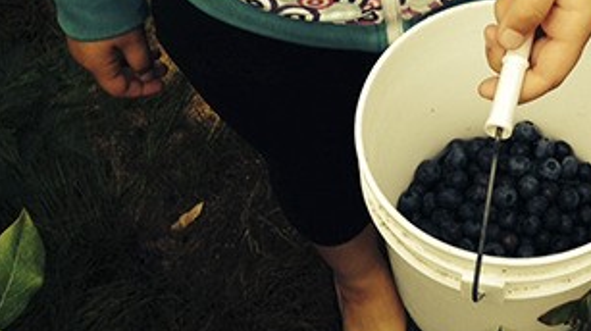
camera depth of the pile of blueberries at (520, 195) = 1230 mm.
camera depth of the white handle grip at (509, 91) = 932 mm.
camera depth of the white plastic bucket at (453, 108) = 1244 mm.
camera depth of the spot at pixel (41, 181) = 1486 mm.
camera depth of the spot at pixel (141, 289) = 1464 mm.
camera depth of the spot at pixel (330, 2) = 1036 mm.
